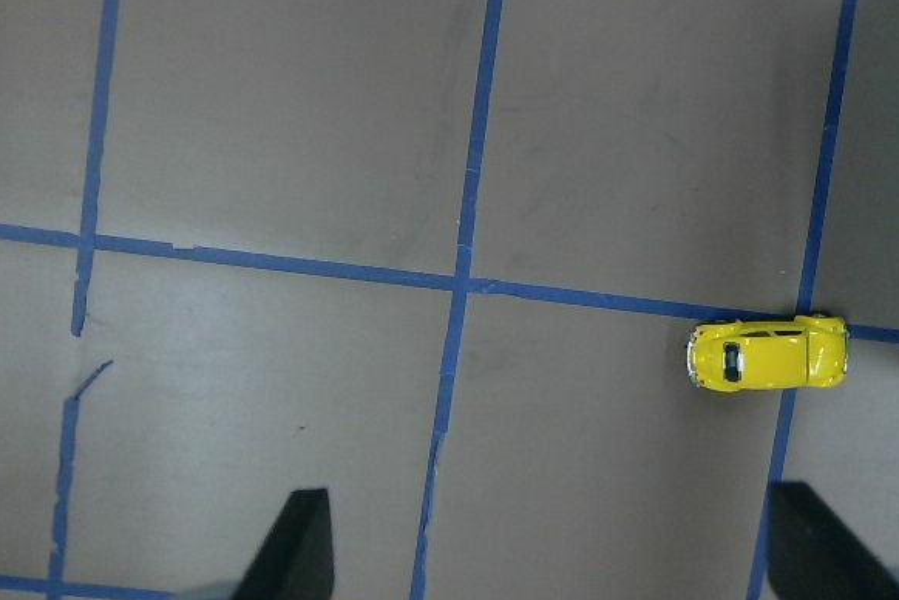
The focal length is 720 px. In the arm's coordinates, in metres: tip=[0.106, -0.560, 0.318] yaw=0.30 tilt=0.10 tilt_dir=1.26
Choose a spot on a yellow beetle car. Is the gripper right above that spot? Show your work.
Yellow beetle car: at (737, 356)
Where the gripper would land: (482, 314)
Error right in the image ~ 0.163 m
Error up in the image ~ -0.027 m
Image right, in the arm's axes = (cos(yaw), sin(yaw)) = (cos(0.30), sin(0.30)) = (0.955, 0.296)
Image up, in the arm's axes = (-sin(yaw), cos(yaw)) = (-0.296, 0.955)
Move = error right * image right + error up * image up = 0.163 * (0.955, 0.296) + (-0.027) * (-0.296, 0.955) = (0.164, 0.022) m
Target = tip + move = (0.106, -0.560) + (0.164, 0.022) = (0.270, -0.538) m
Length of the move = sqrt(0.164**2 + 0.022**2) = 0.165 m
Lined up (within 0.02 m)? 0.165 >= 0.02, so no
